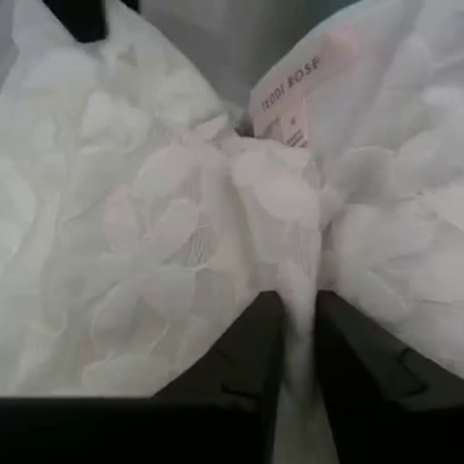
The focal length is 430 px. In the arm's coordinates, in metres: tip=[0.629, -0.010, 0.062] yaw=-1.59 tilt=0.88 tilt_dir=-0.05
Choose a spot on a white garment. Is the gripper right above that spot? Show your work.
White garment: pixel (293, 270)
Where the gripper would land: (298, 310)
Error right in the image ~ -0.001 m
Error up in the image ~ 0.009 m
Image right, in the arm's axes = (cos(yaw), sin(yaw)) = (cos(-1.59), sin(-1.59)) = (-0.019, -1.000)
Image up, in the arm's axes = (-sin(yaw), cos(yaw)) = (1.000, -0.019)
Move = error right * image right + error up * image up = -0.001 * (-0.019, -1.000) + 0.009 * (1.000, -0.019) = (0.009, 0.001) m
Goal = tip + move = (0.629, -0.010) + (0.009, 0.001) = (0.638, -0.009) m
Distance to move = sqrt(0.009**2 + 0.001**2) = 0.009 m
Lined up (within 0.02 m)? 0.009 < 0.02, so yes
